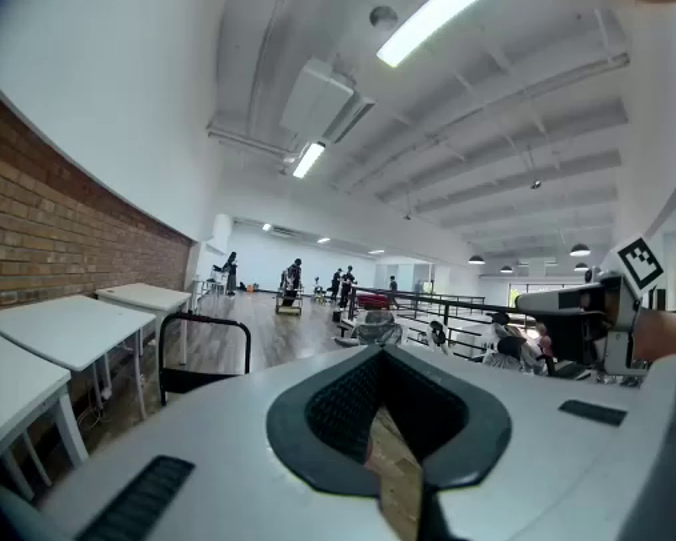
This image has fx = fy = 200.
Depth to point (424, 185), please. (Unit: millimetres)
3779 millimetres.
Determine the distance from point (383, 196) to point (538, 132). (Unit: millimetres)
3682 millimetres.
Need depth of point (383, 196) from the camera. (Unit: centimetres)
489.8 centimetres.
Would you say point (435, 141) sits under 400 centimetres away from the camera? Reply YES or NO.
YES.
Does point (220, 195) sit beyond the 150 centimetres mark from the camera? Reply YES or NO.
YES.
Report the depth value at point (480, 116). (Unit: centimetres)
176.4 centimetres.
